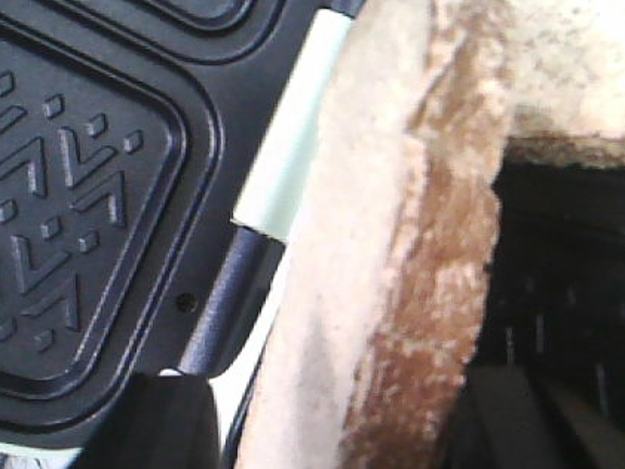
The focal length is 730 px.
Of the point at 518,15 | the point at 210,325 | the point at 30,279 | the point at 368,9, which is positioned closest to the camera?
the point at 368,9

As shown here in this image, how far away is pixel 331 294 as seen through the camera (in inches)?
5.10

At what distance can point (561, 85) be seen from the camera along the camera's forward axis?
15.7 centimetres

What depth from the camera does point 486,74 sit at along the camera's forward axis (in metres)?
0.11

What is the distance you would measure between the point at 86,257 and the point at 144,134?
0.04 m

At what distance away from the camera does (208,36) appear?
0.754 feet

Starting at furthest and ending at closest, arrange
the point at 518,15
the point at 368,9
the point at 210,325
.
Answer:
the point at 210,325 → the point at 518,15 → the point at 368,9

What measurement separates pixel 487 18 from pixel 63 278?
6.19 inches

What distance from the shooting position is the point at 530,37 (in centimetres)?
17.0

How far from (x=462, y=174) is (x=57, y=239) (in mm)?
148

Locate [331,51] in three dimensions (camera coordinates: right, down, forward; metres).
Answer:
(0.006, -0.061, 0.243)

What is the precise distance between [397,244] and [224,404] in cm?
14.8

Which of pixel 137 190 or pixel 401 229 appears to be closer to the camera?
pixel 401 229

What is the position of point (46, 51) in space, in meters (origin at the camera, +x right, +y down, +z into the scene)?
(-0.076, -0.053, 0.212)

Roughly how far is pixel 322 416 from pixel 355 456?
0.044ft

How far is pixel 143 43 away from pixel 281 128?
0.165ft

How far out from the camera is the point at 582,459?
0.317ft

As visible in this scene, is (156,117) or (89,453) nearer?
(89,453)

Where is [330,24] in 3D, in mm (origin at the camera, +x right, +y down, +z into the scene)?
(6, -69, 241)

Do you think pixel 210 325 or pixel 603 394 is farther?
pixel 210 325

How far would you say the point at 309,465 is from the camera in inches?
4.90

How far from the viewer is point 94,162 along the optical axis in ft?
0.72

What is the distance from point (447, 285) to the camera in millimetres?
109
